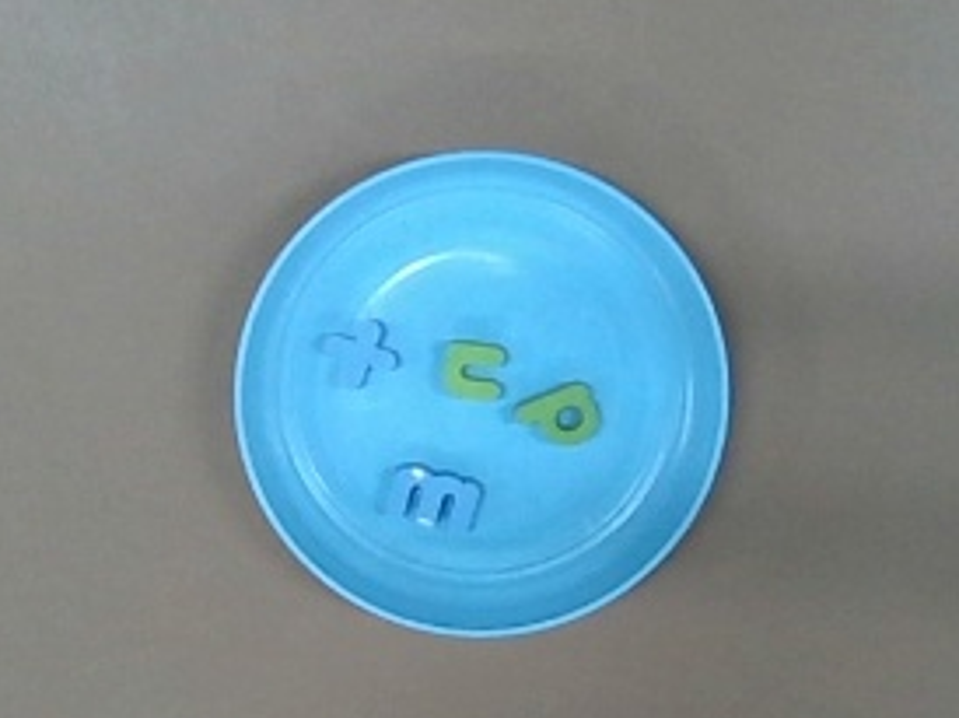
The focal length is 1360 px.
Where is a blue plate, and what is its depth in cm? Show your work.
Pixel: (484, 362)
Edge pixels: (236, 394), (726, 394)
Apparent size = 726 - 236 = 490 px
True size ≈ 19.9 cm
Depth = focal length × true size / apparent size = 1360 × 19.9 / 490 = 55.2 cm
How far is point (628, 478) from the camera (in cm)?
57.3
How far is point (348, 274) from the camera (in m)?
0.56
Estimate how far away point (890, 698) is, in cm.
60.1
